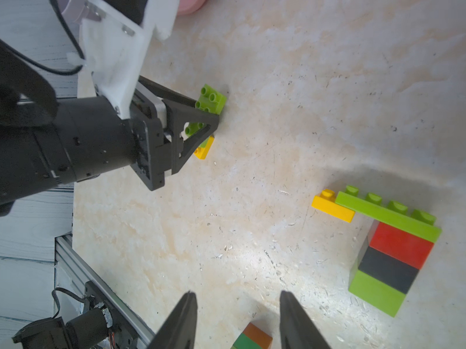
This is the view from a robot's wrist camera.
To separate the green brick at [374, 291] from the gripper, is it good advice to move the green brick at [374, 291] toward the camera image's right? yes
With y measured downward from the top of the image, whose center has the higher y number, the green brick at [374, 291] or the long lime brick at [416, 224]? the green brick
If this photo were printed on clear film and viewed from the back, would the yellow brick at [323, 200] be on the right or left of the long lime brick at [416, 224]? right
In the picture, if the long lime brick at [416, 224] slid a little to the left, would the sideways gap between the long lime brick at [416, 224] and the yellow brick at [323, 200] widen? no
Cutting away the image from the top down, is the green brick at [374, 291] gone before the yellow brick at [323, 200]? no
